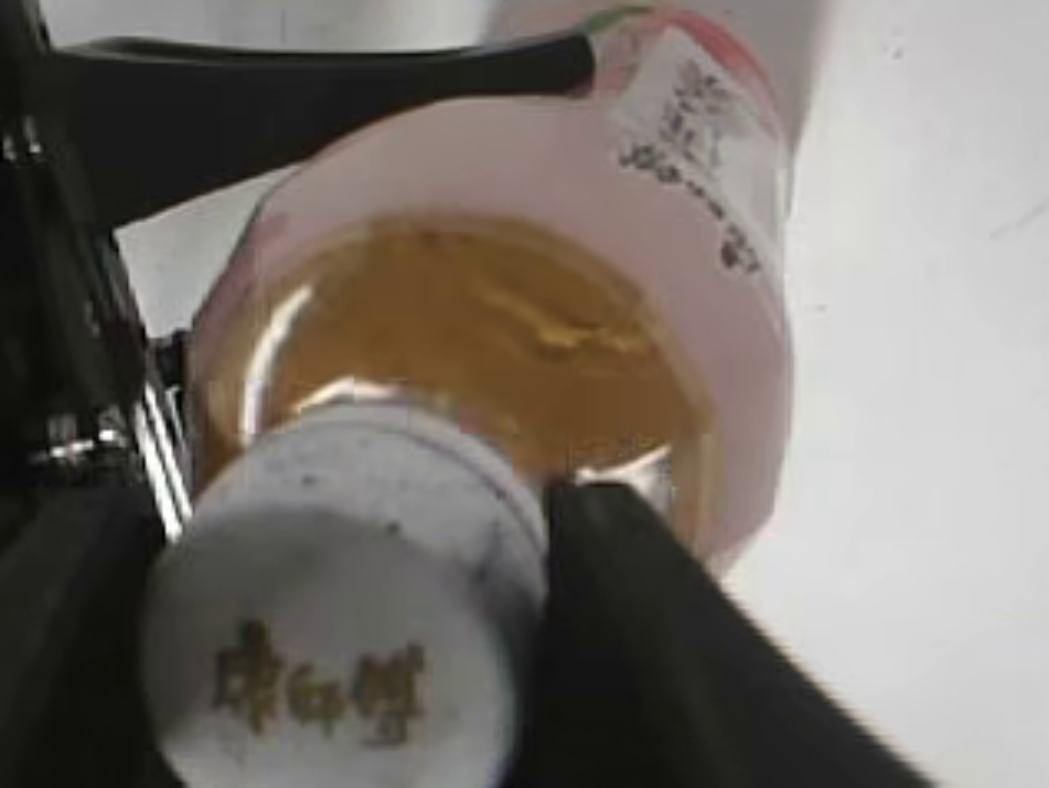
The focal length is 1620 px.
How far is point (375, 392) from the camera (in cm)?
14.0
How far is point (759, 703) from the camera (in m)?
0.087
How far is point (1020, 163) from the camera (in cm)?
29.5
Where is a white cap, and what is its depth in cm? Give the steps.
Position in the image: (339, 677)
Endpoints: (150, 593), (531, 661)
Span in pixels = sqrt((531 - 150)**2 + (661 - 593)**2) = 387 px
Real span ~ 2.6 cm
Distance = focal length * real span / span in pixels = 1620 * 2.6 / 387 = 10.9 cm
